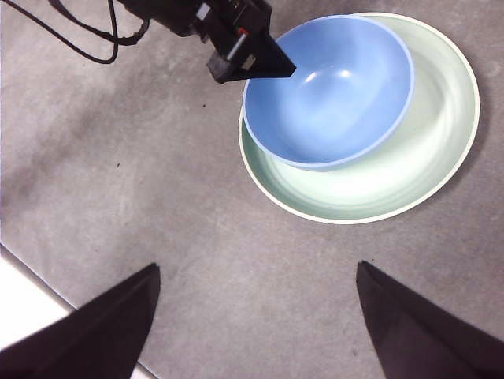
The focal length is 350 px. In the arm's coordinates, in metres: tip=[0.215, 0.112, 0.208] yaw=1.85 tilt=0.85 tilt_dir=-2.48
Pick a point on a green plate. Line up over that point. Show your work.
Green plate: pixel (430, 150)
Going straight down, the gripper lands at: (348, 312)
Offset right in the image ~ 0.079 m
Offset up in the image ~ 0.126 m
Image right, in the arm's axes = (cos(yaw), sin(yaw)) = (cos(1.85), sin(1.85)) = (-0.276, 0.961)
Image up, in the arm's axes = (-sin(yaw), cos(yaw)) = (-0.961, -0.276)
Move = offset right * image right + offset up * image up = 0.079 * (-0.276, 0.961) + 0.126 * (-0.961, -0.276) = (-0.143, 0.041) m
Goal = tip + move = (0.215, 0.112) + (-0.143, 0.041) = (0.072, 0.153) m
Distance to move = sqrt((-0.143)**2 + 0.041**2) = 0.149 m
Already lined up (within 0.02 m)? 0.149 >= 0.02, so no
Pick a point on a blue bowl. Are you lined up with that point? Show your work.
Blue bowl: pixel (328, 90)
Going straight down, the gripper lands at: (348, 312)
Offset right in the image ~ 0.001 m
Offset up in the image ~ 0.205 m
Image right, in the arm's axes = (cos(yaw), sin(yaw)) = (cos(1.85), sin(1.85)) = (-0.276, 0.961)
Image up, in the arm's axes = (-sin(yaw), cos(yaw)) = (-0.961, -0.276)
Move = offset right * image right + offset up * image up = 0.001 * (-0.276, 0.961) + 0.205 * (-0.961, -0.276) = (-0.197, -0.056) m
Goal = tip + move = (0.215, 0.112) + (-0.197, -0.056) = (0.018, 0.056) m
Distance to move = sqrt((-0.197)**2 + (-0.056)**2) = 0.205 m
Lined up (within 0.02 m)? 0.205 >= 0.02, so no
